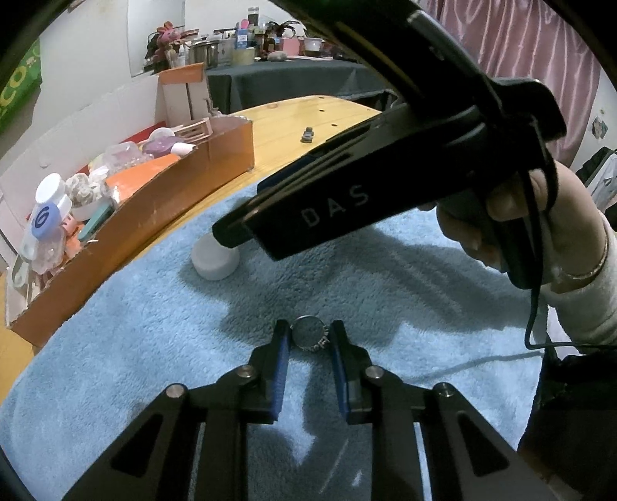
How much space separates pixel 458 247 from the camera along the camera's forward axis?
0.175 meters

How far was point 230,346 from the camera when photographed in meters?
0.118

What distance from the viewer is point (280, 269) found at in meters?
0.149

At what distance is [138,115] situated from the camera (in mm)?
214

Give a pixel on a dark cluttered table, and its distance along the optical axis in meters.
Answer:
[289,77], 0.576 meters

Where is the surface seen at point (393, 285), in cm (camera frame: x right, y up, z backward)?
(5.5, -1.2, -14.9)

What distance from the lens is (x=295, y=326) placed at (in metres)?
0.126

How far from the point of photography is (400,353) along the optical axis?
0.122m

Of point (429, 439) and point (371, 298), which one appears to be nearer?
point (429, 439)

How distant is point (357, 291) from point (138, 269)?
15.3 cm

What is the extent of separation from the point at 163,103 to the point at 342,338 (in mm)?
379

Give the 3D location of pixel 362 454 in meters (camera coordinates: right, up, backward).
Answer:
(0.027, -0.093, -0.089)

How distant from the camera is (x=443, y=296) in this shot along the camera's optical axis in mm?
145

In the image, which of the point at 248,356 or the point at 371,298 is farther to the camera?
the point at 371,298

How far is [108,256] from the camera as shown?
125mm

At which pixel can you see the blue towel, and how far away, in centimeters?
[154, 347], 11.0 centimeters

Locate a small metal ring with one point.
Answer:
[308,333]

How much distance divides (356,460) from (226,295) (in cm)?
11.8

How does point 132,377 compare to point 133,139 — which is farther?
point 133,139

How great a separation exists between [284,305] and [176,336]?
67 mm
